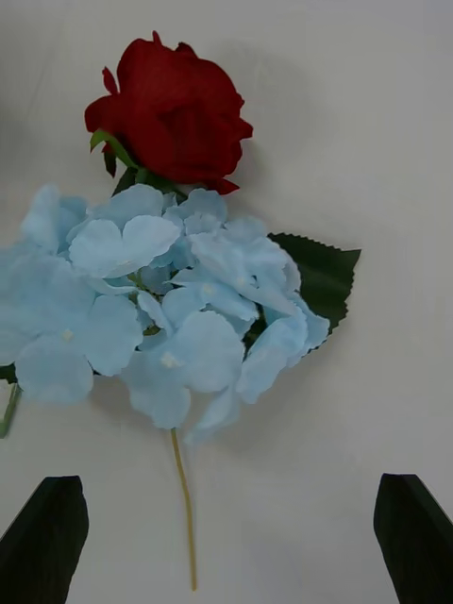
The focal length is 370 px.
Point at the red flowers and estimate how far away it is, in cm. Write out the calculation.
Location: (175, 108)
Opposite edges: (146, 167), (213, 62)
Apparent size = sqrt((213 - 146)^2 + (167 - 62)^2) = 125 px
Real size: about 6.1 cm
Depth = focal length * real size / apparent size = 370 * 6.1 / 125 = 18.1 cm
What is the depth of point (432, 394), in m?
0.223
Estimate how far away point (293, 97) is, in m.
0.224
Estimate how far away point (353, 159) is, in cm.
22.0
